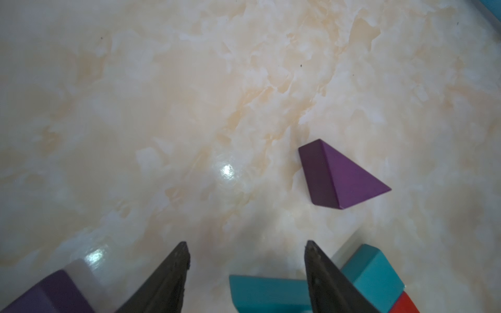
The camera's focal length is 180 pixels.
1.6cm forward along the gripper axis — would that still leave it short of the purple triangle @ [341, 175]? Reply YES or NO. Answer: YES
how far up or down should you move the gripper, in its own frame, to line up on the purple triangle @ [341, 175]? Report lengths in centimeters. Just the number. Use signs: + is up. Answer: 2.9
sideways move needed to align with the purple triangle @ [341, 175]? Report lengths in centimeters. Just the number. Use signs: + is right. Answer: 5.6
